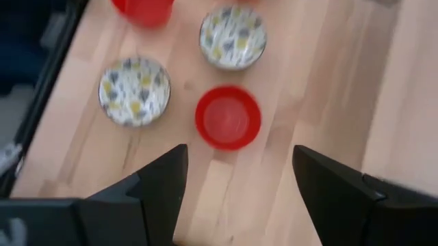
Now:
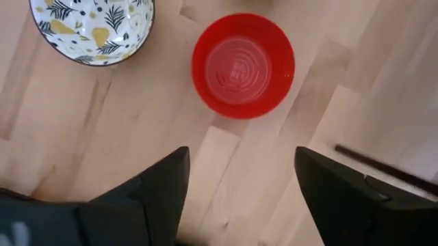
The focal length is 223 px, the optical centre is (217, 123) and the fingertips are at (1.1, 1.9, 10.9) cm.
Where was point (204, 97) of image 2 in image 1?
[204, 138]
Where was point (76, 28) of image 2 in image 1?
[121, 105]
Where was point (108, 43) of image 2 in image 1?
[140, 112]
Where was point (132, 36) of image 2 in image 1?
[155, 106]
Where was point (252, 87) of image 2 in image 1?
[237, 128]
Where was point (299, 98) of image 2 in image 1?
[271, 135]
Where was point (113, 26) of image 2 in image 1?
[142, 102]
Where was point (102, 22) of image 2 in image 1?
[136, 100]
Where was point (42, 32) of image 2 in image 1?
[104, 110]
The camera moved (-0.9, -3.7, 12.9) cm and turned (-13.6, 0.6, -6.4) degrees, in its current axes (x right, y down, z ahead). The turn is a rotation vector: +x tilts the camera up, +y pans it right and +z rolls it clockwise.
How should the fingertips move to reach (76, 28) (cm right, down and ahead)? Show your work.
In image 1: (121, 105)
Lens distortion: small
Corrected for the turn = (121, 105) rotated by (13.6, -0.6, 6.4) degrees = (119, 38)
Shift in x = 119 - 76 = 43 px
Pixels from centre = 119 - 217 = -98 px
Depth = (focal length * move right - pixels from centre * move ahead) / shift = (223 * (-0.9) - (-98) * 12.9) / 43 = (-200.7 - (-1264.2)) / 43 = 1063.5 / 43 = 24.7 cm
Right of the camera: about -15.7 cm
Down from the camera: about -10.7 cm
Offset = (right, down, depth) - fingertips = (-15.7, -10.7, 24.7) - (1.1, 1.9, 10.9) = (-16.8, -12.6, 13.8) cm
Is that point where the fingertips would close? no
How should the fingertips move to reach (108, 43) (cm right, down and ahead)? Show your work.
In image 1: (140, 112)
Lens distortion: small
Corrected for the turn = (140, 112) rotated by (13.6, -0.6, 6.4) degrees = (139, 48)
Shift in x = 139 - 108 = 31 px
Pixels from centre = 139 - 217 = -78 px
Depth = (focal length * move right - pixels from centre * move ahead) / shift = (223 * (-0.9) - (-78) * 12.9) / 31 = (-200.7 - (-1006.2)) / 31 = 805.5 / 31 = 26.0 cm
Right of the camera: about -12.9 cm
Down from the camera: about -9.5 cm
Offset = (right, down, depth) - fingertips = (-12.9, -9.5, 26.0) - (1.1, 1.9, 10.9) = (-14.0, -11.4, 15.1) cm
Is that point where the fingertips would close? no
